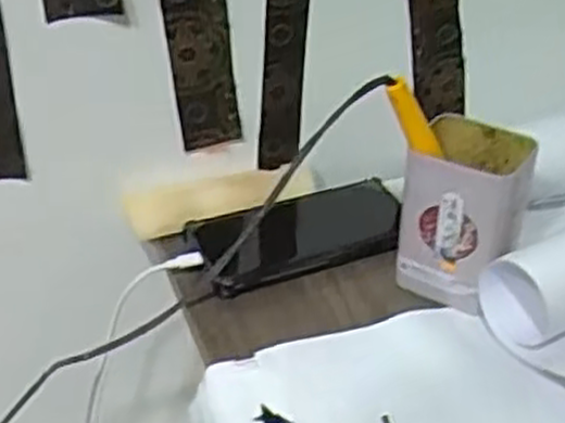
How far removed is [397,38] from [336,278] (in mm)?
189

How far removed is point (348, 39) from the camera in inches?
25.70

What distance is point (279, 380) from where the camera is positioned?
0.536 m

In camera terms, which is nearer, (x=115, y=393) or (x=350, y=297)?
(x=350, y=297)

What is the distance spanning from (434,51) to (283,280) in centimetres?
21.8

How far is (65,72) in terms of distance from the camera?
0.656m

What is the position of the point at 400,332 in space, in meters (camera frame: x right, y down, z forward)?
(0.078, 0.080, 0.571)

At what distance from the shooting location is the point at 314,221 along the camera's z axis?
0.704m

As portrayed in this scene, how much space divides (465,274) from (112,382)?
0.333 meters

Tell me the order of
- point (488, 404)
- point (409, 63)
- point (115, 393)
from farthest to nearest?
point (115, 393) > point (409, 63) > point (488, 404)

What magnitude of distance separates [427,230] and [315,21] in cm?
17.6

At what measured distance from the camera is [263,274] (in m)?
0.614

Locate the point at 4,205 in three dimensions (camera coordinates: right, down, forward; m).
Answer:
(-0.197, -0.004, 0.632)

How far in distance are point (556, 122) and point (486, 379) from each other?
239 mm

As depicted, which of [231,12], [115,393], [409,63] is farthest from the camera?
[115,393]

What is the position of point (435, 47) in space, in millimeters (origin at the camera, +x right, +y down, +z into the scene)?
(119, -128, 674)

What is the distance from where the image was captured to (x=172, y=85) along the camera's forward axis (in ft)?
2.160

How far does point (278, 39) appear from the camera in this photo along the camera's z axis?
24.99 inches

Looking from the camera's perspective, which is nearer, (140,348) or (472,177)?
(472,177)

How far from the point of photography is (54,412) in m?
0.757

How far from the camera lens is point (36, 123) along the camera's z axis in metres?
0.726

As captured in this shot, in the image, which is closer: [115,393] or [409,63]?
[409,63]

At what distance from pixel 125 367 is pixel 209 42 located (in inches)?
11.43
